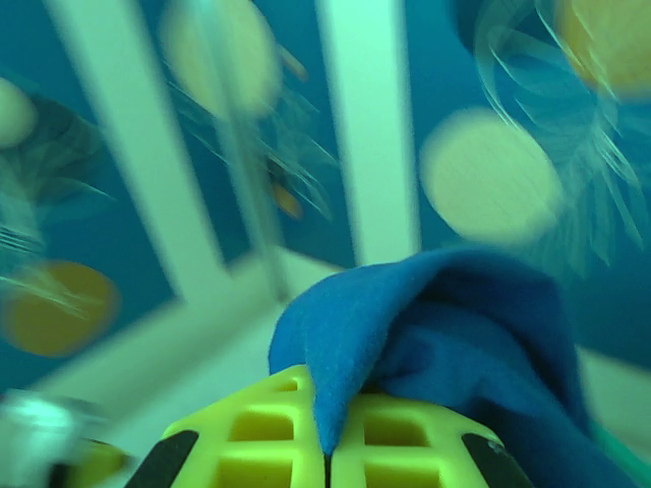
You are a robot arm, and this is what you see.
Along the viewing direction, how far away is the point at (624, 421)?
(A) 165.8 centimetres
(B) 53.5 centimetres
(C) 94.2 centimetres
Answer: B
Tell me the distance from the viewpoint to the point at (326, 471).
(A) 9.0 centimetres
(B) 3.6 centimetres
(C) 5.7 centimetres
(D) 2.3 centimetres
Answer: C
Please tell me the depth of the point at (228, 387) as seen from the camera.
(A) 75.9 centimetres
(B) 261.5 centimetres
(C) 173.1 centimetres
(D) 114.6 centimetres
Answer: A
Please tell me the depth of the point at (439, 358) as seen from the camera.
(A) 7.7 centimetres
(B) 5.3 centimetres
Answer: A
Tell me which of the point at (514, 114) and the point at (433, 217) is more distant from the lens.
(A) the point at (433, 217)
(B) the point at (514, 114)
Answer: A
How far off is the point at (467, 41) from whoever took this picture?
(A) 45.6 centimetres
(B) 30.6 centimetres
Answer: A
